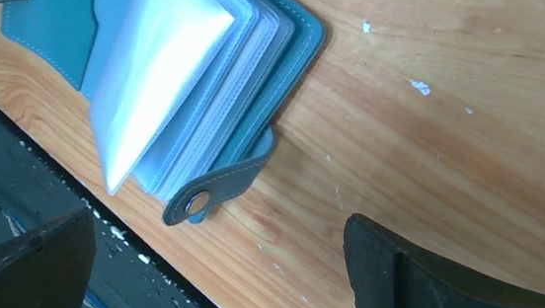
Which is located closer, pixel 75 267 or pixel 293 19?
pixel 75 267

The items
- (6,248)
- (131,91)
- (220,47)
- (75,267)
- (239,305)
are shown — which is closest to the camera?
(6,248)

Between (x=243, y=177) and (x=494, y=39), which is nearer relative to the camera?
(x=494, y=39)

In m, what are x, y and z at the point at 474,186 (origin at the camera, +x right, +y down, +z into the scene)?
(0.062, 0.010, 0.137)

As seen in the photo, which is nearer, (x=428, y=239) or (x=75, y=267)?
(x=75, y=267)

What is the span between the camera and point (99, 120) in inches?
7.23

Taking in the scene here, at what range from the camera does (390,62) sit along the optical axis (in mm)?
141

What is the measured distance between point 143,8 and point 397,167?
0.369ft

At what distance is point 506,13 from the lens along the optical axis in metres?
0.123

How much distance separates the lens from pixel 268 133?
0.539 feet

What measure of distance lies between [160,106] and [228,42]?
0.037 m

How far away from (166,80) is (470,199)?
0.367ft

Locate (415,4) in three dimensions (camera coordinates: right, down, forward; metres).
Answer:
(0.043, -0.045, 0.134)

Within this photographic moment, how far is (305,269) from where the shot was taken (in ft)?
0.577

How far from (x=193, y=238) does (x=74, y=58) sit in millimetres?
110

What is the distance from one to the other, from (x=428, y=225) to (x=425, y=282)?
0.211 ft

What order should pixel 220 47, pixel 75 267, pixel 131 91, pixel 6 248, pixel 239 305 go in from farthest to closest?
pixel 239 305 > pixel 131 91 > pixel 220 47 > pixel 75 267 > pixel 6 248

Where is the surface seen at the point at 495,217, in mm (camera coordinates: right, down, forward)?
(68, 20, 136)

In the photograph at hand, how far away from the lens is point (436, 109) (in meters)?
0.137

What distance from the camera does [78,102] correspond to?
0.226 meters

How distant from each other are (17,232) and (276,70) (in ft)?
0.798

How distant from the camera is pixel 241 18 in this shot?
141mm

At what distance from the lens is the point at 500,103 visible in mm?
128
